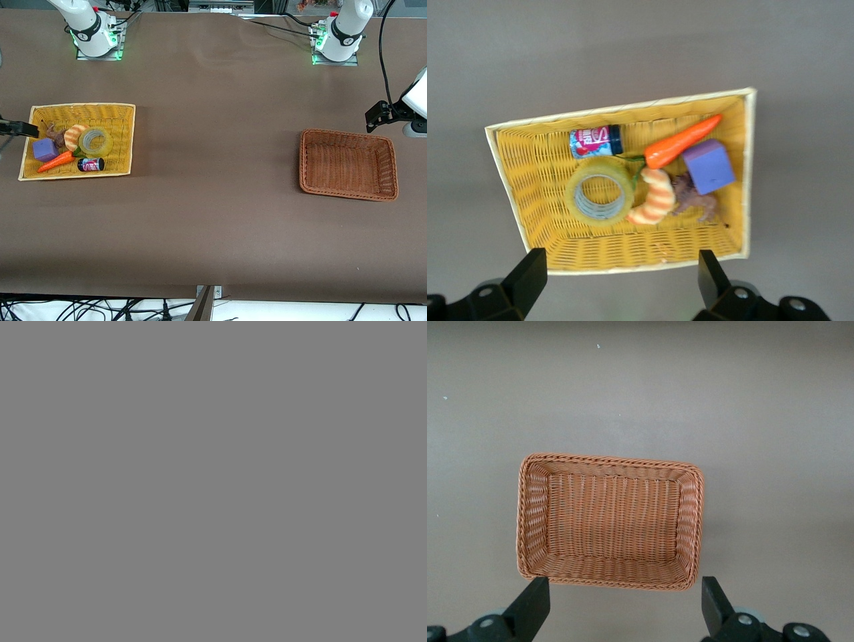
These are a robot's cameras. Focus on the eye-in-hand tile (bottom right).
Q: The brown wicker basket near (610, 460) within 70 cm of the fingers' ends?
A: Yes
